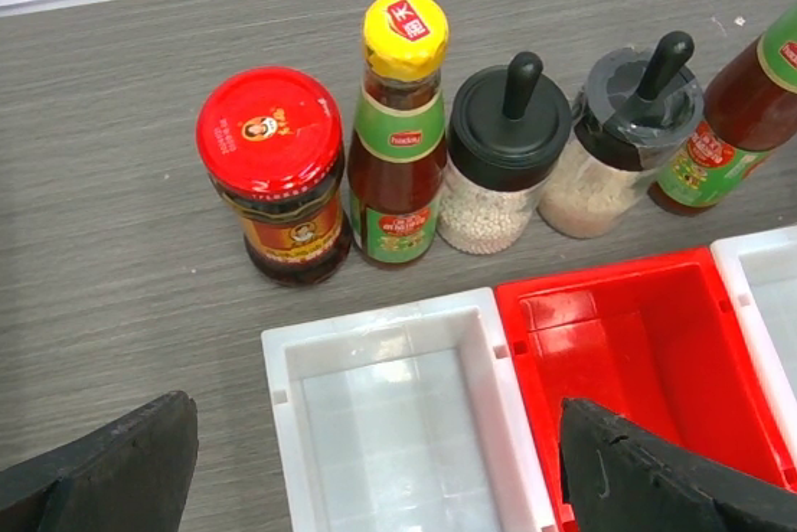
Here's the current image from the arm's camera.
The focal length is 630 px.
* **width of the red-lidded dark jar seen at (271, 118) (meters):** 0.058
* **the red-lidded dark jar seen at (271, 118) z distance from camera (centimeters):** 27.8
